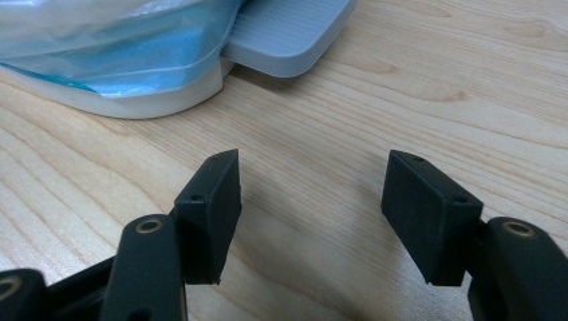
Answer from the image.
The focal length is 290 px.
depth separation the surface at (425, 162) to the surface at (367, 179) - 3 cm
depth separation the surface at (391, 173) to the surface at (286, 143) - 4 cm
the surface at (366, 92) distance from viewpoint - 14 cm
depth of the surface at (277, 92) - 14 cm
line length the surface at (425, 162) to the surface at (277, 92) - 8 cm
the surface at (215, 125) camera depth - 13 cm
